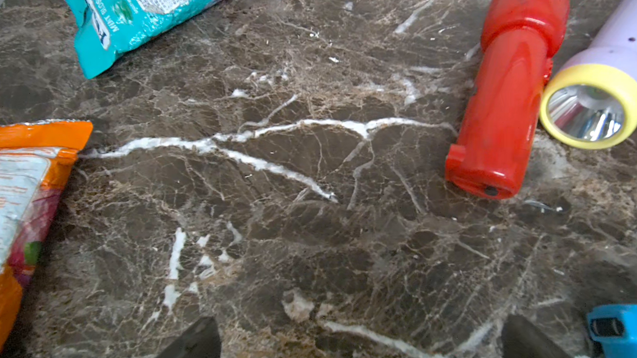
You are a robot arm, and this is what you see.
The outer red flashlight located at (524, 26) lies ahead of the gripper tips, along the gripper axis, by 116 mm.
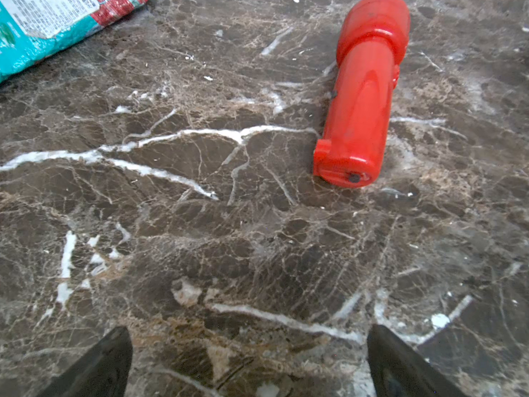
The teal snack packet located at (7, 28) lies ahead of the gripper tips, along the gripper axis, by 153 mm.
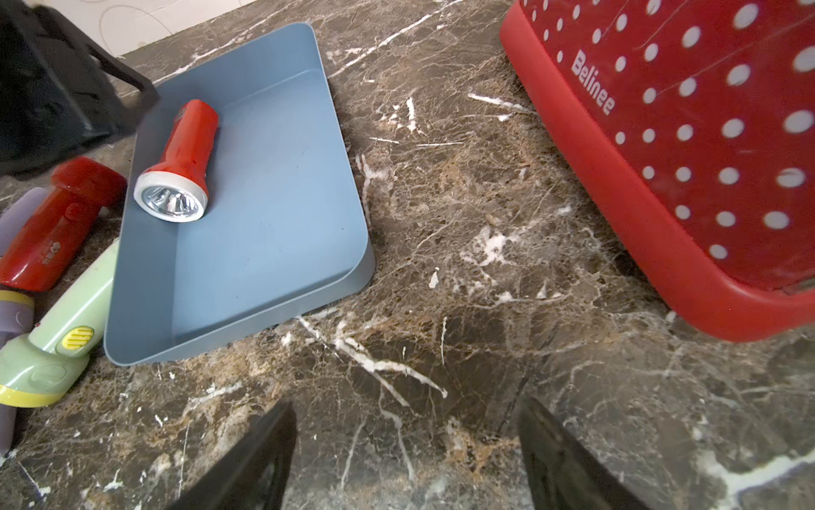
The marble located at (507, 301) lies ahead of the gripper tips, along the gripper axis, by 91 mm.
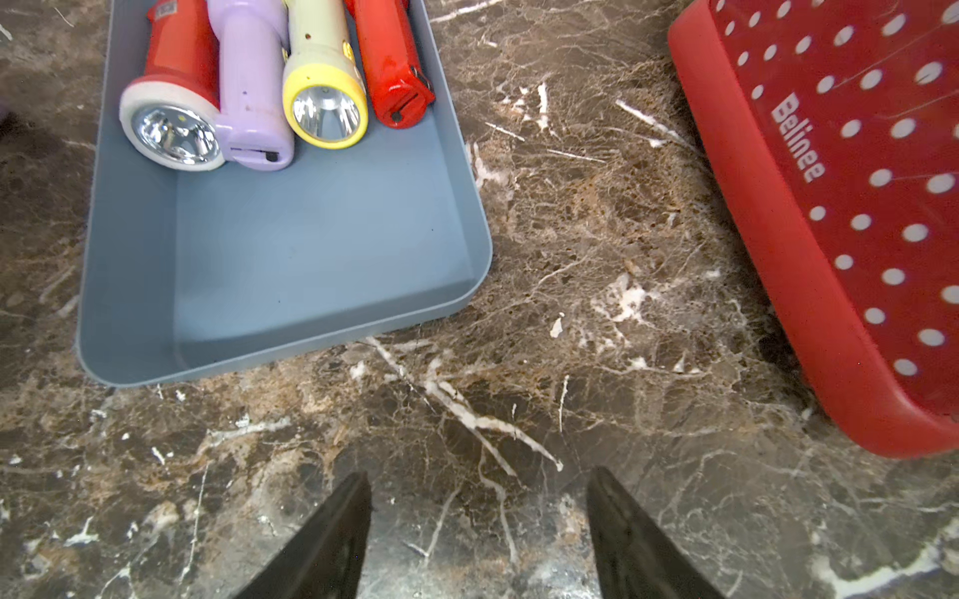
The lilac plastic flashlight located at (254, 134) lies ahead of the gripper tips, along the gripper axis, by 137 mm.
